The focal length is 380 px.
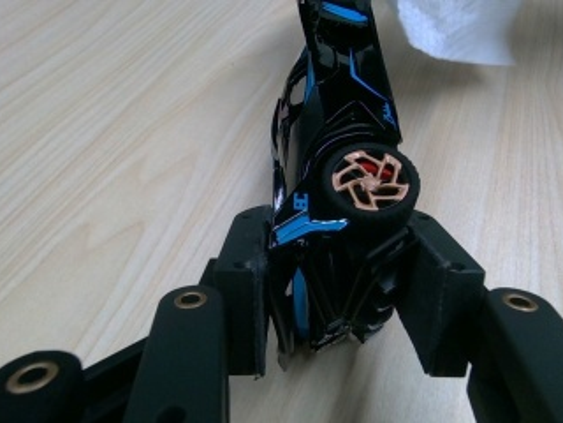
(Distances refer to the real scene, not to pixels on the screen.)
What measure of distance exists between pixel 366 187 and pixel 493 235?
3.67 inches

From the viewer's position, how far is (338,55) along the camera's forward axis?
0.09 metres

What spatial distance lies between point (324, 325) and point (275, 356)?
0.04m

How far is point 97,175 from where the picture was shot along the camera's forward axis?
0.591 ft

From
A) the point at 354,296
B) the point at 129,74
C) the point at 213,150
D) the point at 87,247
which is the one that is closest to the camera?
the point at 354,296

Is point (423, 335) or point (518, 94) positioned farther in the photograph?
point (518, 94)

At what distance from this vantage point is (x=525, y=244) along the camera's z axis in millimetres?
142

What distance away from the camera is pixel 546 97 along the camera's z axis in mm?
190

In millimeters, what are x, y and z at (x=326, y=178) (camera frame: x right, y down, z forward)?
(10, -7, 80)

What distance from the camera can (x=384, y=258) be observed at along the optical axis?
80mm

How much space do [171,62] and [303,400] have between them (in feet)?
0.65

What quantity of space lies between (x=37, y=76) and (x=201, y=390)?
0.808 feet

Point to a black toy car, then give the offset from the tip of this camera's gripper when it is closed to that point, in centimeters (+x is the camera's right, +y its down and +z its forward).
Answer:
[338,166], offset (-0.2, -1.7, -3.2)

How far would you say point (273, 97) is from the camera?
0.670 feet

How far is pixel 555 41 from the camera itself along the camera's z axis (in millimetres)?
217

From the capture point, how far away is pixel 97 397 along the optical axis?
63 mm

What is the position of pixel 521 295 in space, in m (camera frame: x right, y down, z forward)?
(0.045, 0.016, 0.069)

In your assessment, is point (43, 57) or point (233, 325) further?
point (43, 57)
